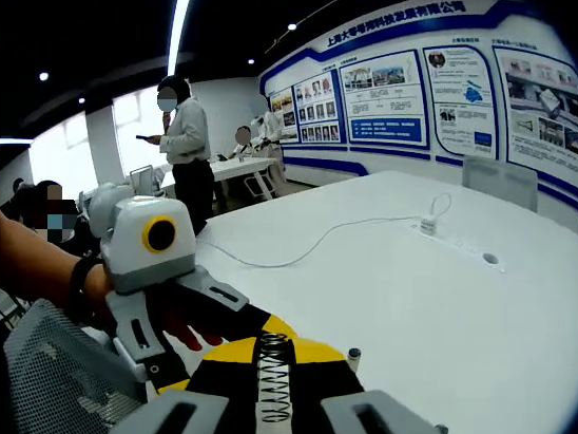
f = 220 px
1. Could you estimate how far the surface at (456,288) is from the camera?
Around 10.5 inches
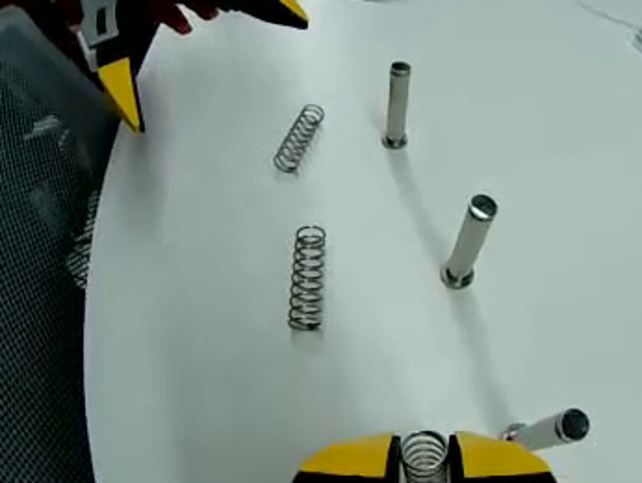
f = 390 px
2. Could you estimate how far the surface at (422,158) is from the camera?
Around 9.3 inches
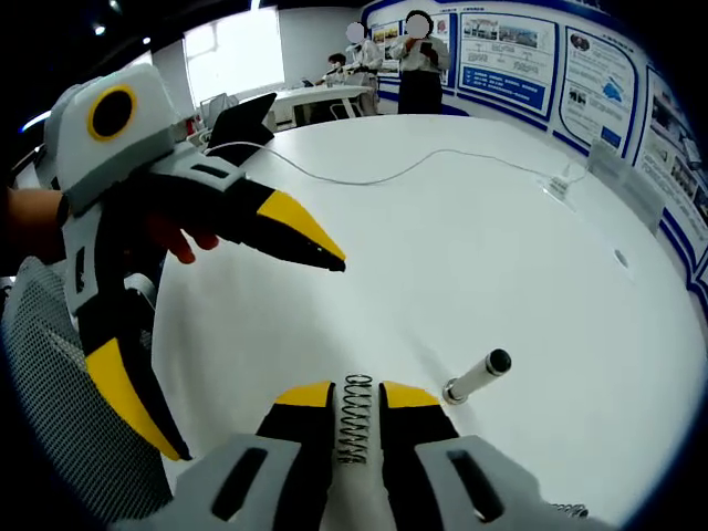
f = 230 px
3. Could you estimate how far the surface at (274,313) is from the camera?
Around 6.3 inches
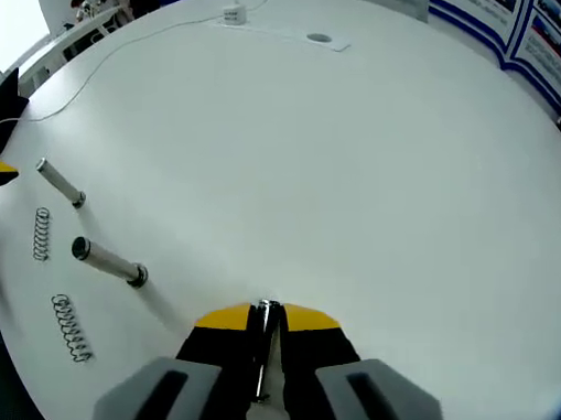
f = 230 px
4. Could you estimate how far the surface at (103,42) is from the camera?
Around 15.1 inches
